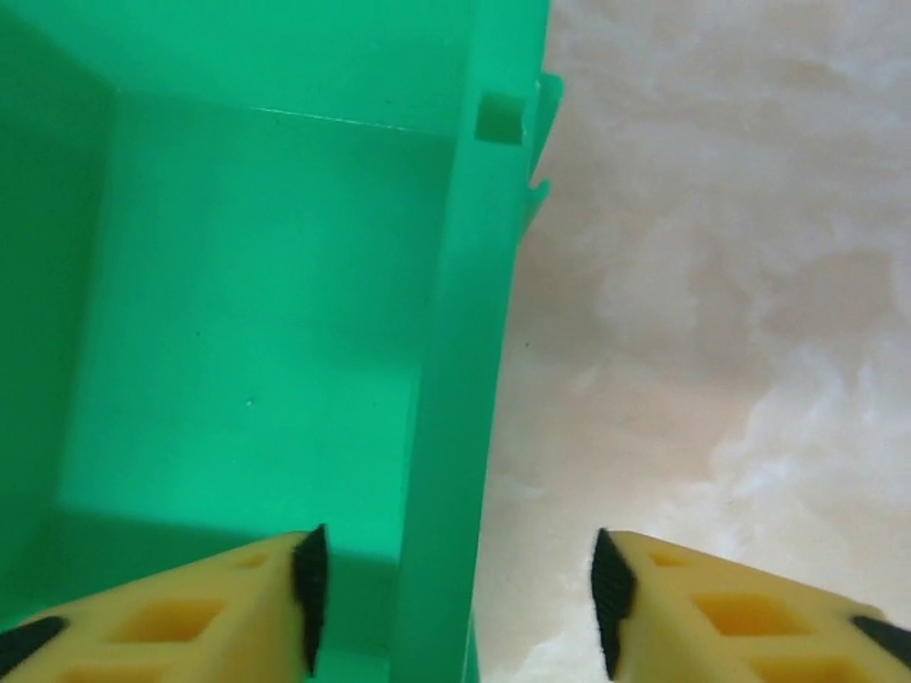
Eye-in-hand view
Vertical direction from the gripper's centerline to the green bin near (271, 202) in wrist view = up
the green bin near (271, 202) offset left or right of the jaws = left by 5 cm
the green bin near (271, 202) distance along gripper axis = 8 cm
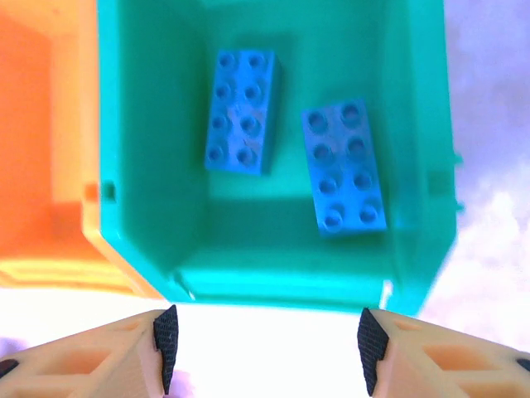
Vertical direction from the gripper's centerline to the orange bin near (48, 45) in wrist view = up
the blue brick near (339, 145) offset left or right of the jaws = right by 4 cm
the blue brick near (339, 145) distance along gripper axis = 8 cm
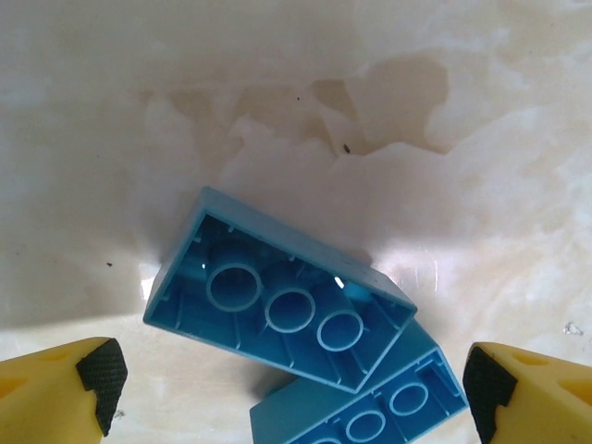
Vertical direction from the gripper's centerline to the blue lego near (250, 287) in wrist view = up
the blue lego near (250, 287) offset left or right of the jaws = left by 1 cm
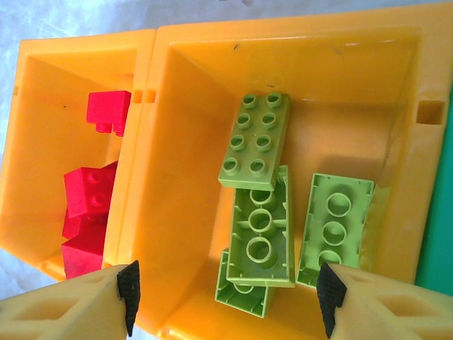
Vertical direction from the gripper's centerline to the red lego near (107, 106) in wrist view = up
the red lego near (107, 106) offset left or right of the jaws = left by 7 cm
